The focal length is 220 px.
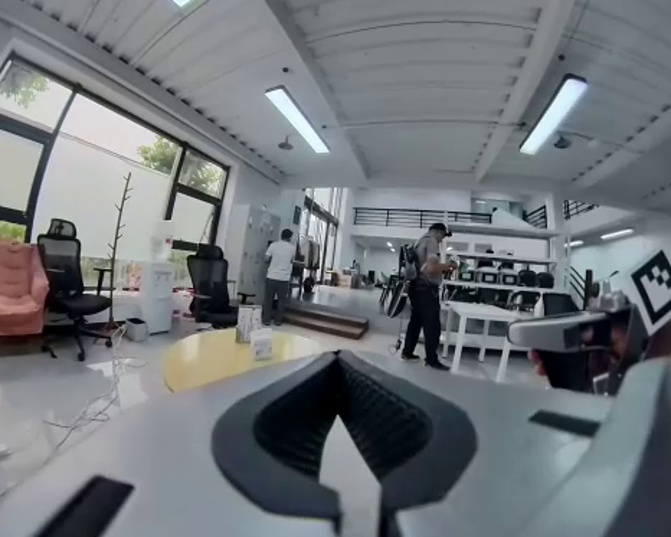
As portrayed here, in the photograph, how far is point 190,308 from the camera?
1.961m

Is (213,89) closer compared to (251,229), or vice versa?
(213,89)

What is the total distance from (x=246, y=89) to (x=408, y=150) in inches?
93.52

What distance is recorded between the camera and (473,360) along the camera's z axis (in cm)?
251.6

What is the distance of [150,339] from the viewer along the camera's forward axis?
1.912 meters

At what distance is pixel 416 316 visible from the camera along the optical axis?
2.484m

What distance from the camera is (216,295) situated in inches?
87.20

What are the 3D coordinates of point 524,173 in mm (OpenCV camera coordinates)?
(3161, -1496, 2723)

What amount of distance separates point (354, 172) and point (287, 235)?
5.897 feet

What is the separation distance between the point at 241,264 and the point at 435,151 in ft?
11.214

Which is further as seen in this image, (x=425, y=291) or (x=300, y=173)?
(x=300, y=173)

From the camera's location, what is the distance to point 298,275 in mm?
5101

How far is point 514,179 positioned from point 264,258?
454.7cm

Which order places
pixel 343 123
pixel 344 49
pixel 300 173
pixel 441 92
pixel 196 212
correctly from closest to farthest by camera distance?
pixel 344 49 → pixel 441 92 → pixel 343 123 → pixel 196 212 → pixel 300 173

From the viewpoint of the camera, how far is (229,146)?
2917 millimetres

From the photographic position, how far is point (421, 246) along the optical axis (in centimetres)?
234.8

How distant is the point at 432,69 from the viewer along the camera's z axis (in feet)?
4.564

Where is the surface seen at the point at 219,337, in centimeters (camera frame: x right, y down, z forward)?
(-46.1, 28.5, 79.8)

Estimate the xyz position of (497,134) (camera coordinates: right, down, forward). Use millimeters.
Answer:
(1966, -1558, 1961)

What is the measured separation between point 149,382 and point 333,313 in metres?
3.034

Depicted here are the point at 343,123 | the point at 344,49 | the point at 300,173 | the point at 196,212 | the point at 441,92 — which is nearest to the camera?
the point at 344,49

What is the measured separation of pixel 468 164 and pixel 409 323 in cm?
267.0
